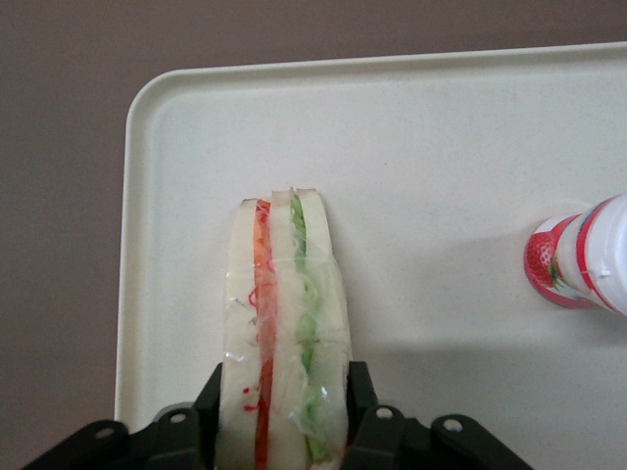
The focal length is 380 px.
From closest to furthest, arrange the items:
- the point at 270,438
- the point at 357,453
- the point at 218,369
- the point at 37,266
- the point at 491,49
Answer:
the point at 357,453
the point at 270,438
the point at 218,369
the point at 491,49
the point at 37,266

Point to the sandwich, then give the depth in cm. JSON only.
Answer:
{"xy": [284, 294], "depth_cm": 15.4}

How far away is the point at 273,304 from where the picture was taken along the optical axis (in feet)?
0.498

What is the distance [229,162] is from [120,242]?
87 millimetres

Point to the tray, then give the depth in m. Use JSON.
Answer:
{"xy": [441, 167], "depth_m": 0.217}

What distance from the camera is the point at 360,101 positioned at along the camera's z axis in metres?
0.226

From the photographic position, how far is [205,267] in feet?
0.747

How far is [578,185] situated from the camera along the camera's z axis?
0.682ft

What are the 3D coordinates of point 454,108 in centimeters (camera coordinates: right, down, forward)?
(8.0, -7.7, 22.0)

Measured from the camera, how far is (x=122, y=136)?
246 mm

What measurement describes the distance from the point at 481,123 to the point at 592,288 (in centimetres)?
11.1

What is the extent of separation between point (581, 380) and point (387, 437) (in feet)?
0.510

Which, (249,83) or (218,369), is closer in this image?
(218,369)

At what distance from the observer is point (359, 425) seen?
11.8 cm

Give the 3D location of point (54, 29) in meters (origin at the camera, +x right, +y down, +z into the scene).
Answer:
(-0.179, -0.144, 0.259)

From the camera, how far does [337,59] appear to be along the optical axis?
0.234 meters

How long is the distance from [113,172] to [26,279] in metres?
0.089

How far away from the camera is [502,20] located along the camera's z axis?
22.4 cm

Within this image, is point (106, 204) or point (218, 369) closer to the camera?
point (218, 369)
